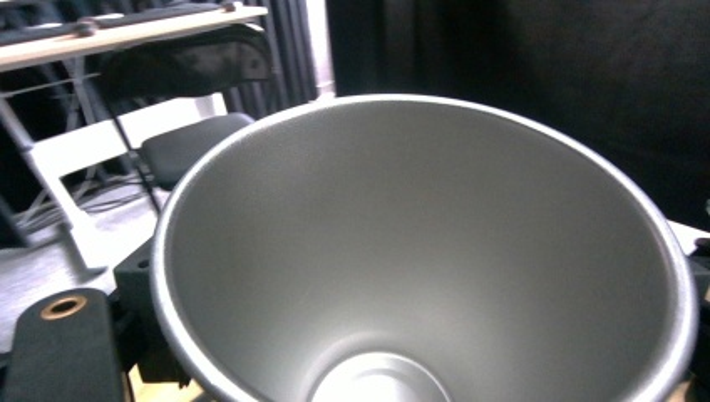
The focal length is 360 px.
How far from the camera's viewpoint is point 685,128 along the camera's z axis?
2.977ft

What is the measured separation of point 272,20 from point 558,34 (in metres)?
1.52

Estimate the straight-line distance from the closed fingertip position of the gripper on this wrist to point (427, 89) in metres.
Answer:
1.49

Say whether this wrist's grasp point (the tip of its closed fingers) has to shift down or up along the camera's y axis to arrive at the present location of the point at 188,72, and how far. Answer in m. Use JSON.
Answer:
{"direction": "up", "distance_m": 0.320}

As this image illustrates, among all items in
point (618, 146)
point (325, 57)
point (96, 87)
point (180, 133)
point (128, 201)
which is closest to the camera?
point (618, 146)

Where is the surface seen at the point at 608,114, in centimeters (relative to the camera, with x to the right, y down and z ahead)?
(72.1, -24.7, 102.5)

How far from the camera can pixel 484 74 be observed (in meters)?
1.28

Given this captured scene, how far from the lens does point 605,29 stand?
37.71 inches

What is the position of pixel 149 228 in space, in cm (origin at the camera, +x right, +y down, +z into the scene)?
(-85.8, 11.3, 151.1)

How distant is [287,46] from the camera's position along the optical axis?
2135 mm

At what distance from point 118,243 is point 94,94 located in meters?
0.68

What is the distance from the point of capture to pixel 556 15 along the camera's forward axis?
1.03 m

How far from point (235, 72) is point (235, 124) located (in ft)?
1.01

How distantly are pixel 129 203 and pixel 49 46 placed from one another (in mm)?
1099

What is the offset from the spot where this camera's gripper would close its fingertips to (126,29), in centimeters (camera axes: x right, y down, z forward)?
(-51.9, -39.1, 69.0)

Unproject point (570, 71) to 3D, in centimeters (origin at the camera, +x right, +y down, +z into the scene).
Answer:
(63.3, -38.4, 106.2)

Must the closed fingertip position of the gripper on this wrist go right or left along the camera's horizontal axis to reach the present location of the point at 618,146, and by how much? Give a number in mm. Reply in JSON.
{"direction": "right", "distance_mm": 746}

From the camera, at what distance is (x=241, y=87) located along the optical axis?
204.3 cm

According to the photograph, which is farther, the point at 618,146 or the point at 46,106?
the point at 46,106

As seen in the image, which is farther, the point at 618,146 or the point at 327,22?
the point at 327,22

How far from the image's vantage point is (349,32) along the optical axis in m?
1.33

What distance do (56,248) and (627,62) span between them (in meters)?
2.09

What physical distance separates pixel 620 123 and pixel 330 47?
1.00m

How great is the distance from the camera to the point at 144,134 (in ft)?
5.28

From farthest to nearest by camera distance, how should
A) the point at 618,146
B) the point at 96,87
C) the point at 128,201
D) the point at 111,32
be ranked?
the point at 128,201 → the point at 96,87 → the point at 618,146 → the point at 111,32

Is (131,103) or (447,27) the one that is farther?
(131,103)

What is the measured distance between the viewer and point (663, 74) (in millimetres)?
902
